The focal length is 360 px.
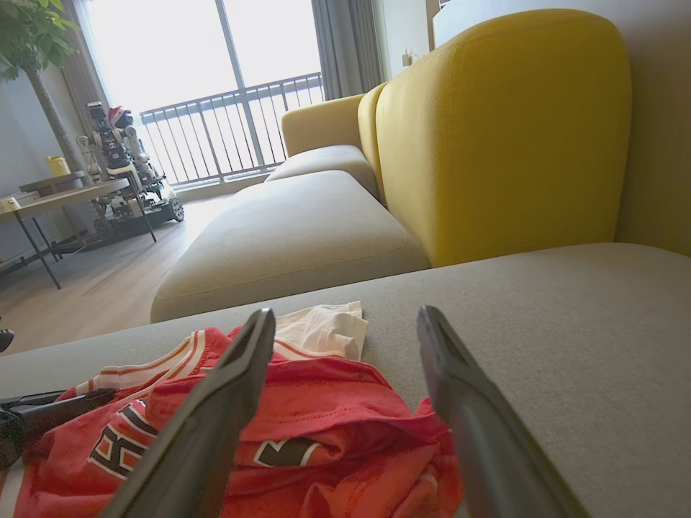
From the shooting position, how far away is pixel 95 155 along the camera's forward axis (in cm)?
224.9

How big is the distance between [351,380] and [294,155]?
2.145m

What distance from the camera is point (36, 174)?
237.8cm

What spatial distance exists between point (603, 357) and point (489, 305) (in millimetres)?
110

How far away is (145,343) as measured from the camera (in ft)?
1.413

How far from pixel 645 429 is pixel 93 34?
3840 millimetres

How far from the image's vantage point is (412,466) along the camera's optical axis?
0.661 ft

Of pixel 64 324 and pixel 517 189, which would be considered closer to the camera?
pixel 517 189

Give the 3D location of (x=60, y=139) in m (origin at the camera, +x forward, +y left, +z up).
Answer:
(2.417, 2.015, 0.850)

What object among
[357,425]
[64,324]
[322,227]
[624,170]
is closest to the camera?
[357,425]

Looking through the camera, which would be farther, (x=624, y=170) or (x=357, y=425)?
(x=624, y=170)

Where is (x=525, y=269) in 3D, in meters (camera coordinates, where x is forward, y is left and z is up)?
(0.424, -0.214, -0.012)

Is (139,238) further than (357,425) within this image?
Yes

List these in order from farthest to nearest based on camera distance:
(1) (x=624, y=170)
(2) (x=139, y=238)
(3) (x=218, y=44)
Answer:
(3) (x=218, y=44)
(2) (x=139, y=238)
(1) (x=624, y=170)

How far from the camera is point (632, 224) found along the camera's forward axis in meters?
0.528

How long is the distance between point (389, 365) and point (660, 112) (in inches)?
19.40

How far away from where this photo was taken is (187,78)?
2.922 m

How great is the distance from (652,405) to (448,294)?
199 mm

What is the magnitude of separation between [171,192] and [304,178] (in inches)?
67.83

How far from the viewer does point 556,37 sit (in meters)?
0.446

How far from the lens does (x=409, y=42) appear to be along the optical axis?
1.757 metres

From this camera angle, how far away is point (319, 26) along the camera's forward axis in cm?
270.0

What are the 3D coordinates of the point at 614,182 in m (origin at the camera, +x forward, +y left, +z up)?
(0.497, -0.378, 0.108)
